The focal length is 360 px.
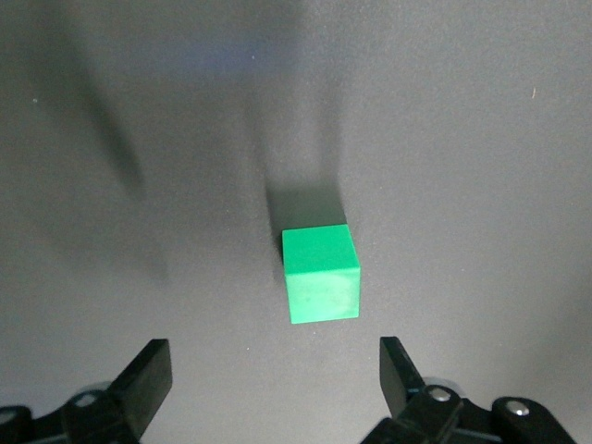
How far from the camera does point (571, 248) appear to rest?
21.5 centimetres

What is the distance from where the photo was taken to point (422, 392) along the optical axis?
10.7 centimetres

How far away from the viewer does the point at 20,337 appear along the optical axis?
0.224m

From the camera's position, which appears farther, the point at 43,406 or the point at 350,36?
the point at 43,406

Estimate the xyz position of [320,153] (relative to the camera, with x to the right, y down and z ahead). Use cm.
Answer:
(1.0, -3.4, 16.7)

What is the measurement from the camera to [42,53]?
0.442 feet

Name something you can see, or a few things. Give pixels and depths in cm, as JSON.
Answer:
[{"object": "green cube", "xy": [319, 274], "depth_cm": 16.6}]

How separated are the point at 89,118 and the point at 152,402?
0.117 metres

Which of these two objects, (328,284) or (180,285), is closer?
(328,284)

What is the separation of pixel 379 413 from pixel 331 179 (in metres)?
0.241

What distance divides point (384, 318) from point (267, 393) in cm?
11.7

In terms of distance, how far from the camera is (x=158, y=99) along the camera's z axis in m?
0.147

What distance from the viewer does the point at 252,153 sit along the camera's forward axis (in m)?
0.165

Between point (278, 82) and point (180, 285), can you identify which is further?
point (180, 285)

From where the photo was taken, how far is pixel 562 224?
20.3 centimetres

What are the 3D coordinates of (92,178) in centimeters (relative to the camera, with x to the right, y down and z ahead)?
(-9.6, -2.2, 16.6)

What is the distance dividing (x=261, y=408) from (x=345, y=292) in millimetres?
179

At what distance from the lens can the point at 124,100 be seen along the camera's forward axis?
0.147m
